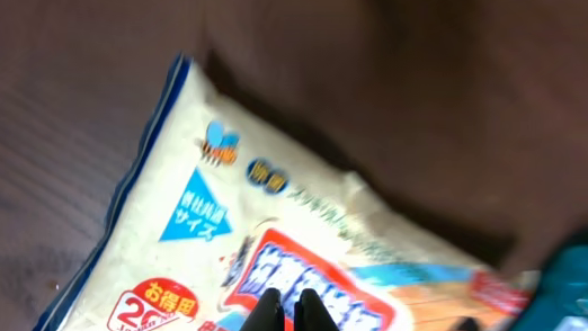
Operator: Roughly how far is the spot at 14,53 from the spot at 136,65 in the actual scene, in centimetres?
Robot: 5.8 centimetres.
Operator: How far away does the spot at 397,83 sit from the point where this was shot, in centimetres?
Robot: 19.7 centimetres.
Operator: How far does the camera sit from the spot at 381,188, in centimetres?
Robot: 20.4 centimetres.
